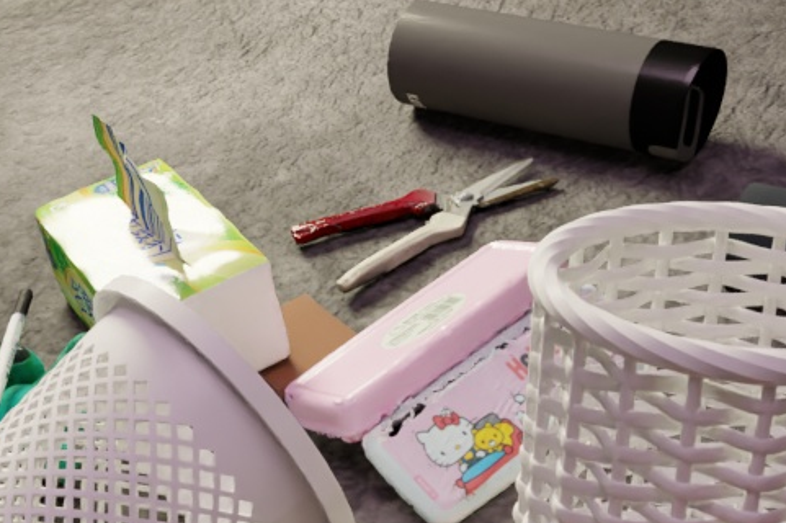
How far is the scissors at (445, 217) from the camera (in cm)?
107.4
